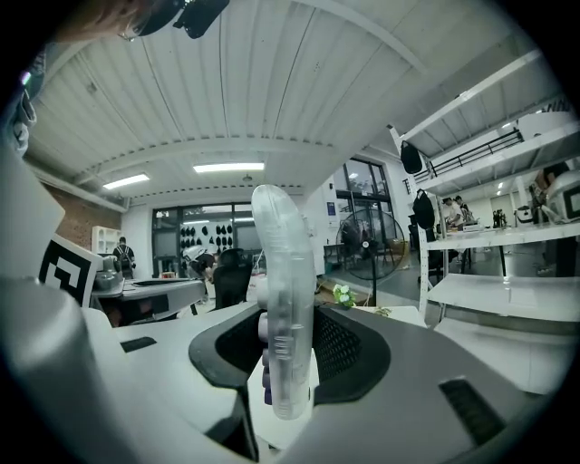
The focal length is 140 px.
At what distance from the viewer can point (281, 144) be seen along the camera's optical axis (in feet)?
6.559

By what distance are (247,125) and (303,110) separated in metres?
0.806

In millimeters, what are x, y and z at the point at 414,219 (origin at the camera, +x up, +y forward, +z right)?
(193, 1576, 1793)

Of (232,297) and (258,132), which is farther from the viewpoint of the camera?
(258,132)

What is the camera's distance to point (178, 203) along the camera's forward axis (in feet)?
10.427

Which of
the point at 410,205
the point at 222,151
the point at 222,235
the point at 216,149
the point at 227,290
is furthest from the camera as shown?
the point at 410,205

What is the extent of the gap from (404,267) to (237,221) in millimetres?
4557

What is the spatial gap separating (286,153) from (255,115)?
3.391 ft

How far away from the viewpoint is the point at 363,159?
18.176 ft

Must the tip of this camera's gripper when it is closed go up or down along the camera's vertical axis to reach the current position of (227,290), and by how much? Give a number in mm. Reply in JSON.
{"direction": "down", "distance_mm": 426}

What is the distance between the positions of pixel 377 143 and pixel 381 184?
6.402 ft

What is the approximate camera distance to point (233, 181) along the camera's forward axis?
3208mm

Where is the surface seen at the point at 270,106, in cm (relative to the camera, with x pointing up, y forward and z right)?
(161.8, 136.1, -26.1)

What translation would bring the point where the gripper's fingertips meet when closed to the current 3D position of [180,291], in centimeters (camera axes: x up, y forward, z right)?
(-1.1, 1.3, -11.5)

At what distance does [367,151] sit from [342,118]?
494.1 cm

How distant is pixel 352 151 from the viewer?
2035 mm

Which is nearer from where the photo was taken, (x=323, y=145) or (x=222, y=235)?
(x=323, y=145)

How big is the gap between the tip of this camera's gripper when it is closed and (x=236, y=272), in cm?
113.7

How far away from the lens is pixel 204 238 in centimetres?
343.1

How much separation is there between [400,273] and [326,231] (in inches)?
90.28

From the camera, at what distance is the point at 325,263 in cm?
358.1

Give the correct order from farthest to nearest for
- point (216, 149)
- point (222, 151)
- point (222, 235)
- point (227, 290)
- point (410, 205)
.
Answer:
1. point (410, 205)
2. point (222, 235)
3. point (222, 151)
4. point (216, 149)
5. point (227, 290)

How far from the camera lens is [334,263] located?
150.63 inches

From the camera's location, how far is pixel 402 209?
17.601 feet

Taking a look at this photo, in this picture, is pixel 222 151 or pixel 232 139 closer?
pixel 232 139

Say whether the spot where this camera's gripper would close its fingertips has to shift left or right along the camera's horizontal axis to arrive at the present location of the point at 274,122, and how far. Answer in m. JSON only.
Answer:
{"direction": "left", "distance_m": 0.235}

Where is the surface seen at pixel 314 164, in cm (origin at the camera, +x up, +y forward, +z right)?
(154.6, 285.8, 51.8)
